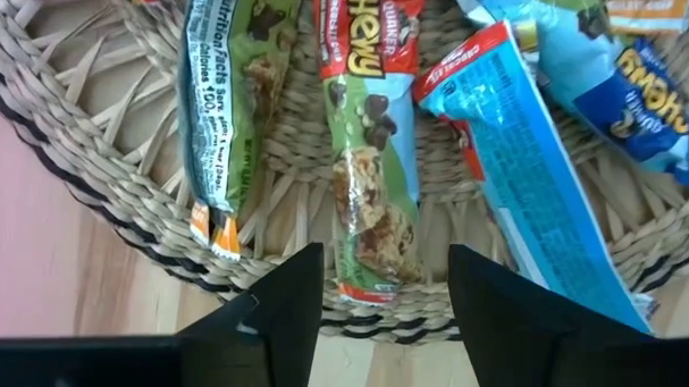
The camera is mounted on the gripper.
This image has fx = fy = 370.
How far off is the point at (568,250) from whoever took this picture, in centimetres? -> About 11 centimetres.
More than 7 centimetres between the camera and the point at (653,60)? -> yes
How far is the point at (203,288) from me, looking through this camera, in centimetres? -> That's 15 centimetres.
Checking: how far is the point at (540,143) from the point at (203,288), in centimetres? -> Straight line: 14 centimetres.
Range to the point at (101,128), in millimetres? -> The depth is 137 millimetres.
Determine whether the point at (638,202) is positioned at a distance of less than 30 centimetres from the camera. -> yes
